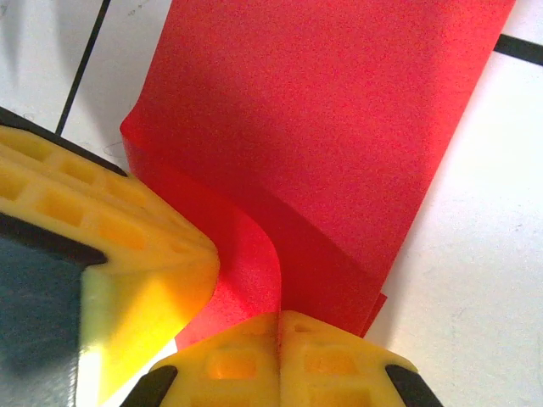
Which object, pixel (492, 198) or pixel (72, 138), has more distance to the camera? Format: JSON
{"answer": "pixel (72, 138)"}
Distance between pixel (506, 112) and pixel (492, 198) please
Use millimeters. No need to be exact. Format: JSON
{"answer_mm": 20}
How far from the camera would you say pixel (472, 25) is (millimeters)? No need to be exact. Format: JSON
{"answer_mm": 77}
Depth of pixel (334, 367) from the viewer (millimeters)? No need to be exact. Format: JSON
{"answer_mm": 72}
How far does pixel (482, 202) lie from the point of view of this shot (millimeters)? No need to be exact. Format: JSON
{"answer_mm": 76}
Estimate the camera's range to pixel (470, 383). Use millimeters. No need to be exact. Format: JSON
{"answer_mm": 77}
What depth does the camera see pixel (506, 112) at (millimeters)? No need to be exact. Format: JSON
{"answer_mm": 75}
